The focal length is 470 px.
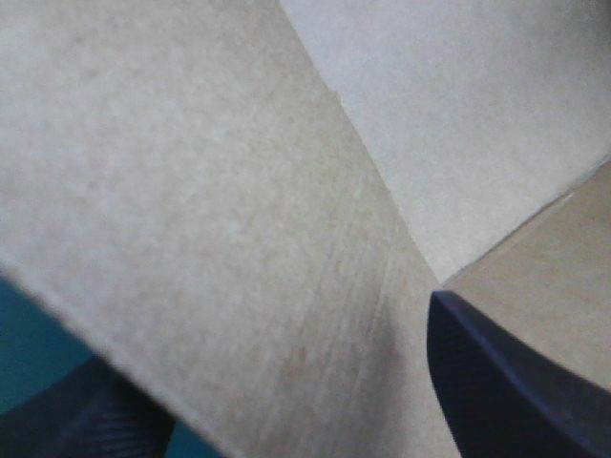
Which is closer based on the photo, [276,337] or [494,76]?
[276,337]

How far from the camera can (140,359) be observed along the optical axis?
0.213ft

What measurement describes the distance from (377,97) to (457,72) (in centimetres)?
3.8

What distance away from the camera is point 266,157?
0.12 m

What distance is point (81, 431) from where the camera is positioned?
6.7 centimetres

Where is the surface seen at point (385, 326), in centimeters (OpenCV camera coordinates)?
(2.5, 3.6, 14.1)

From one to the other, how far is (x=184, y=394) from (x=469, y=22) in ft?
0.63

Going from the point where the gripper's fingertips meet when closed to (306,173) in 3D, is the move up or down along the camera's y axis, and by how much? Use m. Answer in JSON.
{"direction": "up", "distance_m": 0.041}

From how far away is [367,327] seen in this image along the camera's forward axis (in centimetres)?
12.9

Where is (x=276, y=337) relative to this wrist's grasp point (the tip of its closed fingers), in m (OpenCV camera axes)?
(-0.006, -0.006, -0.028)

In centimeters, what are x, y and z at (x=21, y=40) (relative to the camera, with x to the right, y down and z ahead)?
(-3.9, -2.3, 6.7)

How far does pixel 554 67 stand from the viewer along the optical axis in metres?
0.22

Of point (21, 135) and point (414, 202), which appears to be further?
point (414, 202)

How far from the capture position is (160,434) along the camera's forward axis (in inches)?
3.96

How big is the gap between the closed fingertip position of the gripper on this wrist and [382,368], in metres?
0.03

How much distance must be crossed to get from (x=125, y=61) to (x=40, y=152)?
0.093ft

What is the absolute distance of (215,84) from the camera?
0.11 m

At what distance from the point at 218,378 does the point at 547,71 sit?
208mm

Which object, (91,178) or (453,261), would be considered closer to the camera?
(91,178)

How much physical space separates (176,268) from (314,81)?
0.12 m

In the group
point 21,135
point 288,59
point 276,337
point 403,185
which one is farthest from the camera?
point 403,185

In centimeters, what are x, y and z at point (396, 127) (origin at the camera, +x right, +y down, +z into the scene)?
(4.1, -3.4, 20.4)

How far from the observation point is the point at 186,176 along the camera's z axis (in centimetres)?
8.7

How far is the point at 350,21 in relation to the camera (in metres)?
0.19

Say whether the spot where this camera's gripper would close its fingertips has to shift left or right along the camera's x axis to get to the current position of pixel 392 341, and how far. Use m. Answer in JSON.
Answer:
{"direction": "right", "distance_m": 0.026}

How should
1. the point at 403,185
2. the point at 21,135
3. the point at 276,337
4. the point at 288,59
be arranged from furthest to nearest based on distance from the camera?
the point at 403,185 > the point at 288,59 > the point at 276,337 > the point at 21,135

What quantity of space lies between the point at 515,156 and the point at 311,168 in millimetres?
127
